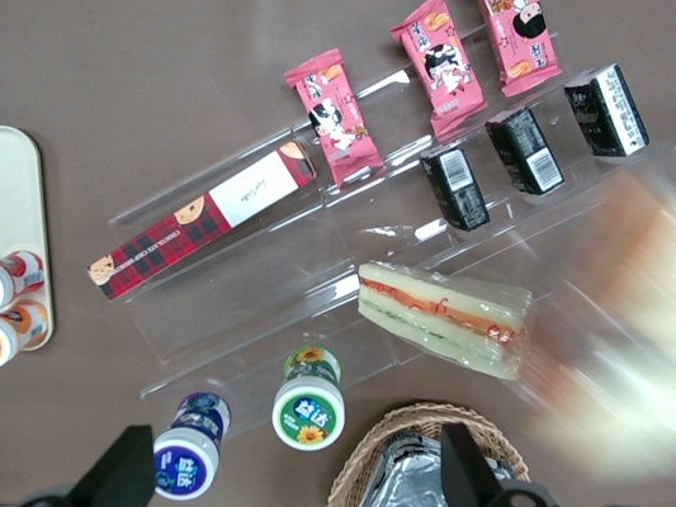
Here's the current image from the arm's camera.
Compute the depth of the spot at pixel (540, 192) in camera coordinates. (Unit: centimeters)
=> Approximately 41.8 cm.
What's the spatial distance between the spot at pixel (540, 192) and the spot at pixel (398, 503), in centimeters?
=> roughly 40.6 cm
Depth ordering question: the spot at pixel (312, 31) in front of the spot at pixel (62, 410) relative to the camera? (yes/no)
=> yes
does the spot at pixel (490, 462) sit further than 100 cm away from the lens
(yes/no)
=> no
Is the spot at pixel (127, 297) out past 100 cm from the camera? (yes/no)
=> no
From the camera, how far is the spot at pixel (398, 503), in centimeters?
=> The spot at pixel (398, 503) sits about 58.5 cm away.
Could you estimate how far the spot at pixel (42, 189) is from the camera, in centimeters?
=> 55.7 cm from the camera.
